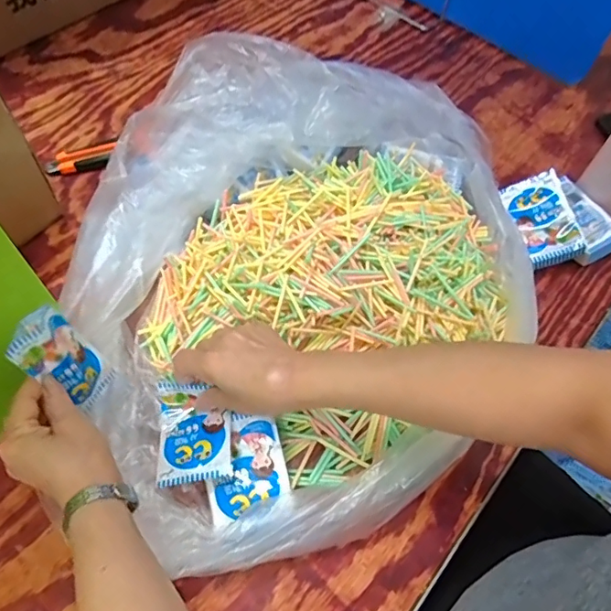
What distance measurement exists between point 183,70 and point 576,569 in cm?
59.7

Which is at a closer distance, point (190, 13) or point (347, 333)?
point (347, 333)

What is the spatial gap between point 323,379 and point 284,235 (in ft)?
0.744

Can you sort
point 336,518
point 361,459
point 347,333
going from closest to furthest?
point 336,518 < point 361,459 < point 347,333

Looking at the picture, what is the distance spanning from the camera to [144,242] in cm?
52.6

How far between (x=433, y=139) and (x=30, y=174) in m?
0.460

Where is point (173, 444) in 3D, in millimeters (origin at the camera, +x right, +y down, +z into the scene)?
(-120, 125, 462)

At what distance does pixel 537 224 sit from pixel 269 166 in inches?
13.10

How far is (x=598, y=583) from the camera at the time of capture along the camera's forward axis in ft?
0.800

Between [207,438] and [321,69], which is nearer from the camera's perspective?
[207,438]

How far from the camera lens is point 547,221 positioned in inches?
23.76

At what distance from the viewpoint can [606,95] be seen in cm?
82.8

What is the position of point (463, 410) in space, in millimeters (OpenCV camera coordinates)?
(108, 72, 349)

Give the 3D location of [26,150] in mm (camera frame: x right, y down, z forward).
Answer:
(-291, -162, 532)

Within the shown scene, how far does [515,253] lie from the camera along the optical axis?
0.557 m

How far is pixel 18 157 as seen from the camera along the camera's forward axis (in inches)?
20.83

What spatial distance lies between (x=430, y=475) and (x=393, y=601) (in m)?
0.109

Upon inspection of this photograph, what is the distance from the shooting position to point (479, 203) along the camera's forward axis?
1.922 ft

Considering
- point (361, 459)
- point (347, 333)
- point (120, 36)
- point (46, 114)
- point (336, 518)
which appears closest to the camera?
point (336, 518)

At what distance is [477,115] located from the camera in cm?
76.0

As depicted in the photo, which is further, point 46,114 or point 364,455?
point 46,114

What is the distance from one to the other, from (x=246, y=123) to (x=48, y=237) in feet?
0.891

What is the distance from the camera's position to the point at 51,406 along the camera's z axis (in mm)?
426
